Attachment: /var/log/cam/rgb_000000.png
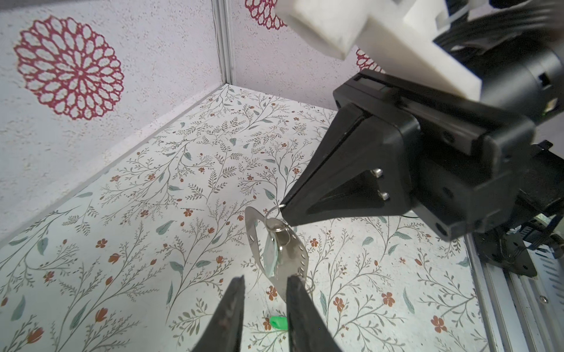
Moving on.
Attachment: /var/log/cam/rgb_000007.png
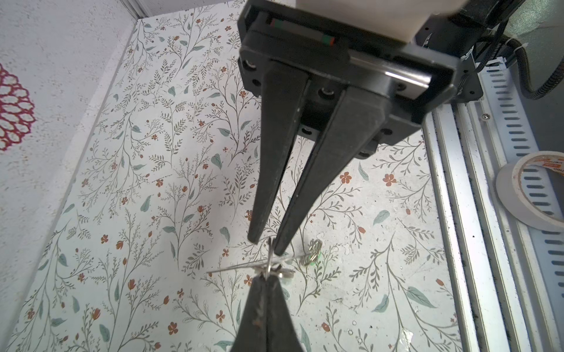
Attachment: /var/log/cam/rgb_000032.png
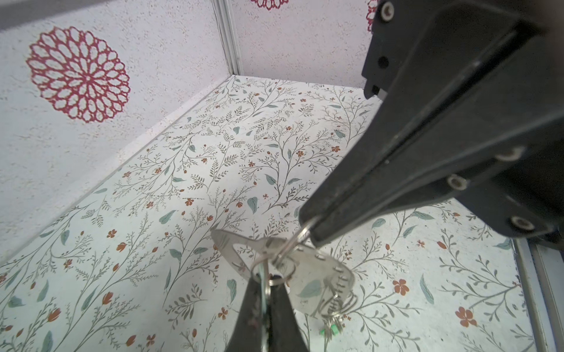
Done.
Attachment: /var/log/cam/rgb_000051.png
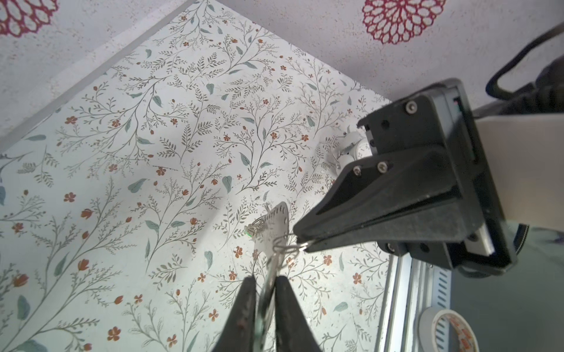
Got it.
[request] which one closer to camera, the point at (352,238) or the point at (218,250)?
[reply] The closer one is the point at (352,238).
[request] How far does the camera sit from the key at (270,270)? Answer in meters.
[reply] Estimated at 0.089 m.
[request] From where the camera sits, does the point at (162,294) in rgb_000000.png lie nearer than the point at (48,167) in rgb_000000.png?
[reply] yep
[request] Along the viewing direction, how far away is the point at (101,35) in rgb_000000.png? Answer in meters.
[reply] Somewhere near 0.403 m.
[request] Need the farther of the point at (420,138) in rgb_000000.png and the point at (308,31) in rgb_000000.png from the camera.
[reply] Probably the point at (420,138) in rgb_000000.png.
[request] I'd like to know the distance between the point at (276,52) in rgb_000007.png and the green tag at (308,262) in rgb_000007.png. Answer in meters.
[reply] Best guess: 0.275 m.
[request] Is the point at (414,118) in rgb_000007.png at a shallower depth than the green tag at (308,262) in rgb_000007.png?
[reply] yep
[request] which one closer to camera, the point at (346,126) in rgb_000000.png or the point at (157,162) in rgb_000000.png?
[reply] Looks like the point at (346,126) in rgb_000000.png.
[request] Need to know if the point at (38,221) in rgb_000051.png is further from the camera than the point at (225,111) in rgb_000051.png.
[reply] nope
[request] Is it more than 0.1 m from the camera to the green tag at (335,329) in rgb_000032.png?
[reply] yep
